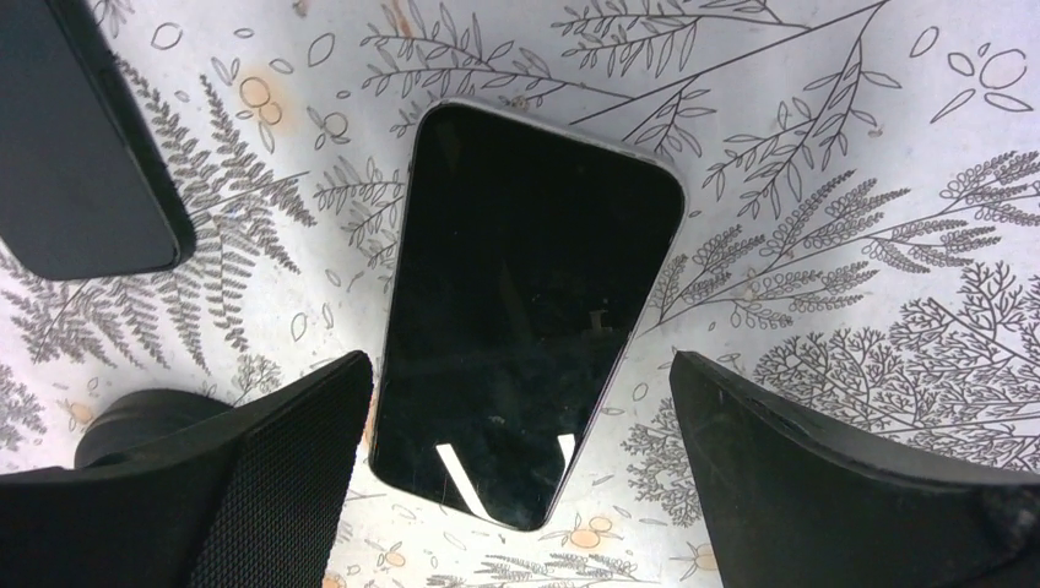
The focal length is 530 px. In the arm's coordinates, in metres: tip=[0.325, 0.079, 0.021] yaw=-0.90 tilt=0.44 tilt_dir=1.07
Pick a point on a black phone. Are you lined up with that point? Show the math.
Black phone: at (96, 221)
Spot straight below the gripper: (528, 346)
Gap right in the picture ≈ -0.142 m
Gap up in the picture ≈ 0.032 m
Picture right, in the arm's axes = (cos(yaw), sin(yaw)) = (cos(-0.90), sin(-0.90)) = (0.622, -0.783)
Picture up, in the arm's axes = (-sin(yaw), cos(yaw)) = (0.783, 0.622)
Move = gap right · picture right + gap up · picture up = -0.142 · (0.622, -0.783) + 0.032 · (0.783, 0.622) = (-0.063, 0.131) m
Target = tip + move = (0.325, 0.079) + (-0.063, 0.131) = (0.262, 0.210) m
Length of the move = √((-0.063)² + 0.131²) = 0.145 m
Lined up (within 0.02 m)? 0.145 ≥ 0.02, so no
